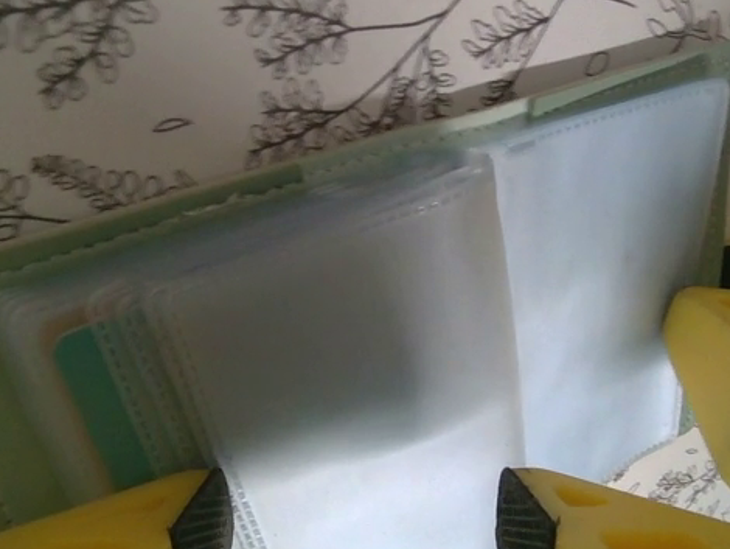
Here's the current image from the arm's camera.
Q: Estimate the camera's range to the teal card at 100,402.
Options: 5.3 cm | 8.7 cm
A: 8.7 cm
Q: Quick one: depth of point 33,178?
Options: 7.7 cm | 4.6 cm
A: 7.7 cm
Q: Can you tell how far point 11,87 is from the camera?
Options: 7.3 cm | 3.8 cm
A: 7.3 cm
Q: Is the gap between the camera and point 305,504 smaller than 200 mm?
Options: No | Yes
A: Yes
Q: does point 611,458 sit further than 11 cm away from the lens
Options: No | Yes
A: Yes
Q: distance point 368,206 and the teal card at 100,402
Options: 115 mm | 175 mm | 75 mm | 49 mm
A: 49 mm
